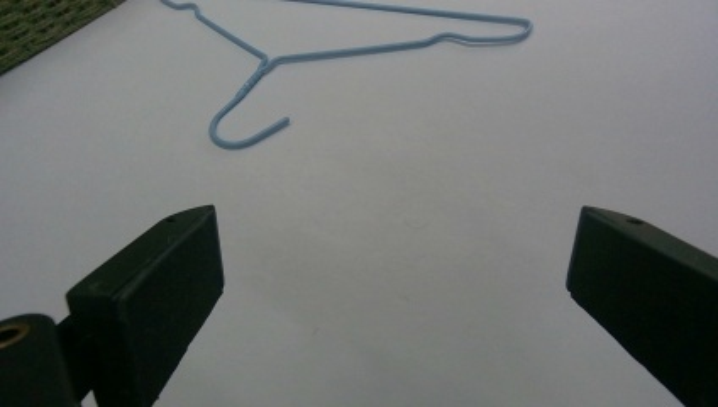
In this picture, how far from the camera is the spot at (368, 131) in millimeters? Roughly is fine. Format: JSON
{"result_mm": 258}

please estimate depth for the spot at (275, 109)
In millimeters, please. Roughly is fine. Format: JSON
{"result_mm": 282}

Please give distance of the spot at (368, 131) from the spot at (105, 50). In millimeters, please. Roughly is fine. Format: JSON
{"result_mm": 292}

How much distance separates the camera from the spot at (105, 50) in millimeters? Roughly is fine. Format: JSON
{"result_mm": 358}

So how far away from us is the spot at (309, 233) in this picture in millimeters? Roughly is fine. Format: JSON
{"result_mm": 215}

